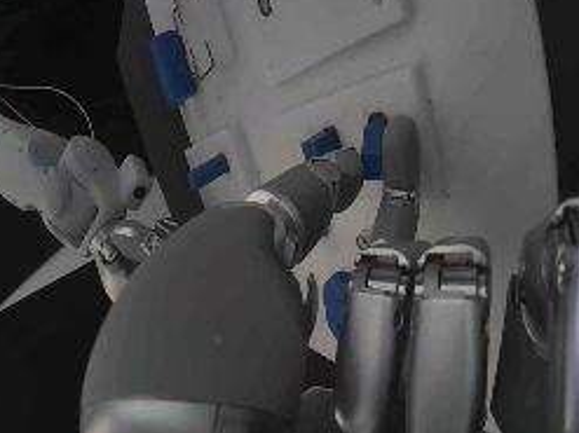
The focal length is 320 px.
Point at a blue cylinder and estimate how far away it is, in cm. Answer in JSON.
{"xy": [167, 50], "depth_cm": 27.8}
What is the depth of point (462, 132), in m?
0.13
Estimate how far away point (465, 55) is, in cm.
11.3
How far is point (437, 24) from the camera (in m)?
0.12
